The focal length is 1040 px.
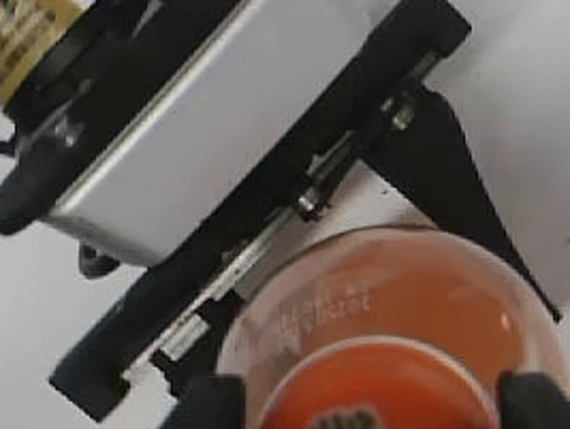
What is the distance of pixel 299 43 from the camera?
19.5cm

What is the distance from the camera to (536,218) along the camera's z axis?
34.3 cm

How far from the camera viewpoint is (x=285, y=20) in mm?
192

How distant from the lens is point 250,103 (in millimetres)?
195

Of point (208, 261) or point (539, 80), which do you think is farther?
point (539, 80)

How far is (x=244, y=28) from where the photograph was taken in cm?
19.1

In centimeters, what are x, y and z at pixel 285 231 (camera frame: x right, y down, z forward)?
(0.0, 0.4, 27.5)

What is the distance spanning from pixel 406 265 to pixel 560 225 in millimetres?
196

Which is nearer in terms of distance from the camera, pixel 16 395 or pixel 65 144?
pixel 65 144

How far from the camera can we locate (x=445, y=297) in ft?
0.503

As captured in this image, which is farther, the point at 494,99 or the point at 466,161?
the point at 494,99

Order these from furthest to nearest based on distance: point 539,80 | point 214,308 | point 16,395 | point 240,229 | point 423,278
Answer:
point 16,395, point 539,80, point 214,308, point 240,229, point 423,278

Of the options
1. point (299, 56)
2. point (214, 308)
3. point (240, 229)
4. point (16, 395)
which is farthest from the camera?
point (16, 395)

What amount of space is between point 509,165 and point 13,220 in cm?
19.0

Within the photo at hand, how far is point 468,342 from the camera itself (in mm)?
147

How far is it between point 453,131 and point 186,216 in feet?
0.310

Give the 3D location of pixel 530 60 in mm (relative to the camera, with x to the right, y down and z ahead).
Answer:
(81, -51, 343)

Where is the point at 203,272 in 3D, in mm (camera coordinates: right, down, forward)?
(-21, 15, 276)

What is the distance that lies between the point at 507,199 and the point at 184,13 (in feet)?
0.569

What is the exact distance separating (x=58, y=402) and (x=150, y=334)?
0.098 metres

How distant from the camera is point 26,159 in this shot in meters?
0.210

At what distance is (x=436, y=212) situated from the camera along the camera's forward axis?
0.280 m

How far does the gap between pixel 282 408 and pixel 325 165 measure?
15.8cm
